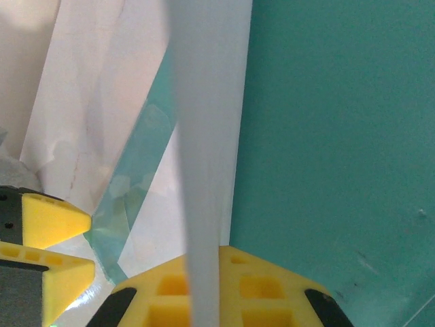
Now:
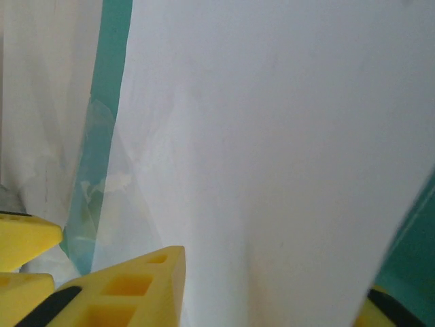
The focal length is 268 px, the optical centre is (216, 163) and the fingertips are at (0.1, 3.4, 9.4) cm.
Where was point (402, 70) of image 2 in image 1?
out of view
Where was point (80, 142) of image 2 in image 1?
[126, 139]
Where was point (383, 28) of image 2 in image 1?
out of view
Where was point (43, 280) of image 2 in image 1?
[88, 265]
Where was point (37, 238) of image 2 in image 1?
[67, 223]
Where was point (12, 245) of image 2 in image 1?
[45, 225]
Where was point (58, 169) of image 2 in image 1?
[92, 160]
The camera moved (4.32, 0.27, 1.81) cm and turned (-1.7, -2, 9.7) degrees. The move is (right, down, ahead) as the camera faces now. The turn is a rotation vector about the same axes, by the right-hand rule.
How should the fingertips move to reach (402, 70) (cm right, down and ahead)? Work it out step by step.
Match in image 1: out of view, so can't triangulate
Depth ≈ 8.7 cm
Right of the camera = (x − centre x) × depth ÷ focal length = (402 − 216) × 8.7 ÷ 268 = 6.0 cm
Down from the camera = (y − centre y) × depth ÷ focal length = (70 − 163) × 8.7 ÷ 268 = -3.0 cm
From the fingertips = (right, down, depth) − fingertips = (6.0, -3.0, 8.7) − (0.1, 3.4, 9.4) = (5.9, -6.4, -0.7) cm
Between the fingers? no
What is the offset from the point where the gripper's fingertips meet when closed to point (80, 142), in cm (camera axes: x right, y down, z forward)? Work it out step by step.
Match in image 1: (126, 139)
Lens distortion: small
With the camera's turn undone = (126, 139) rotated by (1.7, 2, -9.7) degrees = (133, 146)
Disparity in x = 133 − 80 = 53 px
Pixels from centre = 133 − 216 = -83 px
Depth = (focal length × move right − pixels from centre × move ahead) ÷ disparity = (268 × 4.32 − (-83) × 1.81) ÷ 53 = (1157.76 − (-150.23)) ÷ 53 = 1307.99 ÷ 53 = 24.7 cm
Right of the camera = (x − centre x) × depth ÷ focal length = (80 − 216) × 24.7 ÷ 268 = -12.5 cm
Down from the camera = (y − centre y) × depth ÷ focal length = (142 − 163) × 24.7 ÷ 268 = -1.9 cm
From the fingertips = (right, down, depth) − fingertips = (-12.5, -1.9, 24.7) − (0.1, 3.4, 9.4) = (-12.6, -5.3, 15.3) cm
Between the fingers? no
